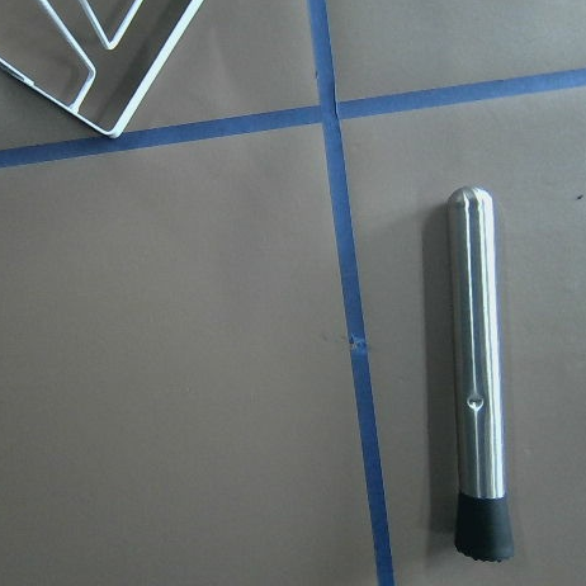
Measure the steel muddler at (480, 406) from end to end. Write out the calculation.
Actual span ~ 20.7 cm
Opposite edges: (476, 188), (484, 559)
Span in the image = sqrt((484 - 476)**2 + (559 - 188)**2) = 371 px
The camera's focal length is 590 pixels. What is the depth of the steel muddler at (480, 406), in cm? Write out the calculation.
Depth = focal length * actual span / span in the image = 590 * 20.7 / 371 = 32.9 cm
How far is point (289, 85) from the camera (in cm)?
33.0
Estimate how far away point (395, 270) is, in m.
0.34
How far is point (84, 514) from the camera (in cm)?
35.0
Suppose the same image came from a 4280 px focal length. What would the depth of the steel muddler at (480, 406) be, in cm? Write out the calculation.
Depth = focal length * actual span / span in the image = 4280 * 20.7 / 371 = 238.8 cm
